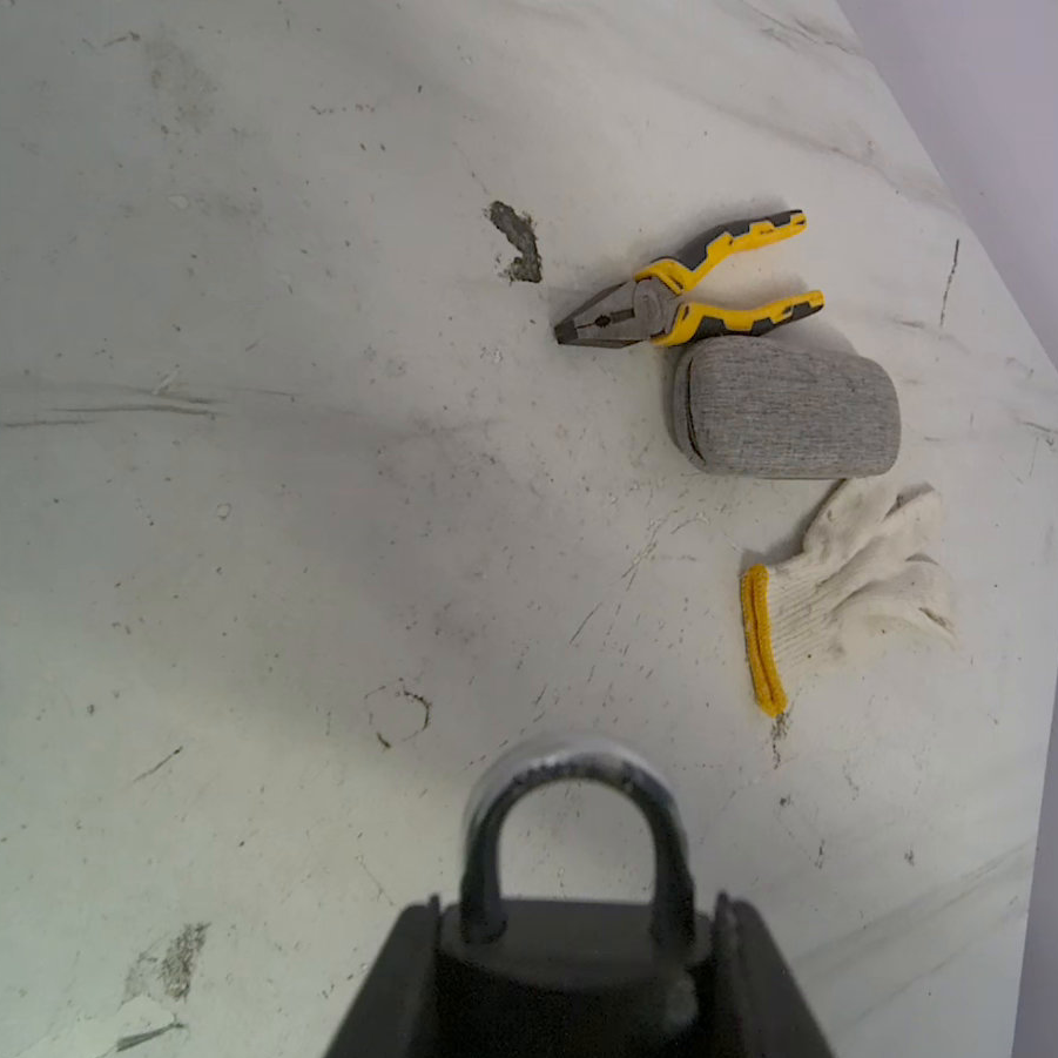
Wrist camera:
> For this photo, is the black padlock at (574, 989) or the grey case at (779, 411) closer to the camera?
Pretty sure it's the black padlock.
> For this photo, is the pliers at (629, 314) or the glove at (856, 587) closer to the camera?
Pretty sure it's the pliers.
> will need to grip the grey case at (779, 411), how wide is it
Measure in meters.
It's about 0.057 m across.
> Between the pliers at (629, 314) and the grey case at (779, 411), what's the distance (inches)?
Just about 3.2 in.
